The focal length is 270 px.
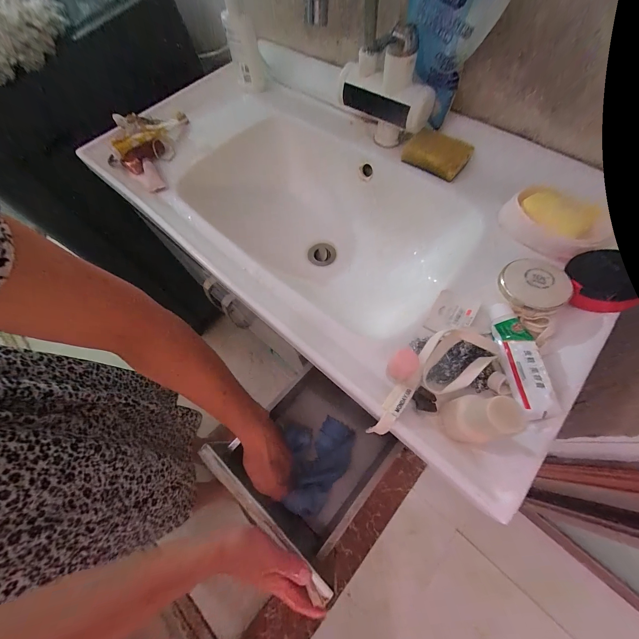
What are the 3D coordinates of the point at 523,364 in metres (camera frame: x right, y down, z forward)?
(0.217, 0.048, 0.286)

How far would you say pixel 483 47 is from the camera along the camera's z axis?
0.375 meters

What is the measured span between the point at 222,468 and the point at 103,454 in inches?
9.97

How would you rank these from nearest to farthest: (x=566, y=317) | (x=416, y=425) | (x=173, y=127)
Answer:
(x=416, y=425) → (x=566, y=317) → (x=173, y=127)

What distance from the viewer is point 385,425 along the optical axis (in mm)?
272

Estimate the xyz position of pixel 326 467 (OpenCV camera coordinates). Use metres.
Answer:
(0.013, 0.251, 0.454)

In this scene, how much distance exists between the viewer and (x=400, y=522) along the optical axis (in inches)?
34.33

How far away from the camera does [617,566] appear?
2.605 ft

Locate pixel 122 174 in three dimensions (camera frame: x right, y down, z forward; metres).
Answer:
(-0.322, -0.237, 0.438)

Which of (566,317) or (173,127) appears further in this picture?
(173,127)

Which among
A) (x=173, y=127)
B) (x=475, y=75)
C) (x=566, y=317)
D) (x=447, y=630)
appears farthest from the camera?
(x=447, y=630)

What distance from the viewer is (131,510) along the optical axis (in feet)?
1.707

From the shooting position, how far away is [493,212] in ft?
1.333

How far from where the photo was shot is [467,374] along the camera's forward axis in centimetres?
27.5

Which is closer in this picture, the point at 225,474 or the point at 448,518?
the point at 225,474

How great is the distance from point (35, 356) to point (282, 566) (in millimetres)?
499

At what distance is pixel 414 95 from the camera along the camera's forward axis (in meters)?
0.438

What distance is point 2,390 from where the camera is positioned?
0.349 metres

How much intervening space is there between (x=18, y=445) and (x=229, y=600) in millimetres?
1011

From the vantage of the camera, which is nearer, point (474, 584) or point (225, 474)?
point (225, 474)

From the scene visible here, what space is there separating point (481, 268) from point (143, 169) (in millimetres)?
536

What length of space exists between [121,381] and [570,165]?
2.920 feet

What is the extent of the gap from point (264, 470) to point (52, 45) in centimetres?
69.1
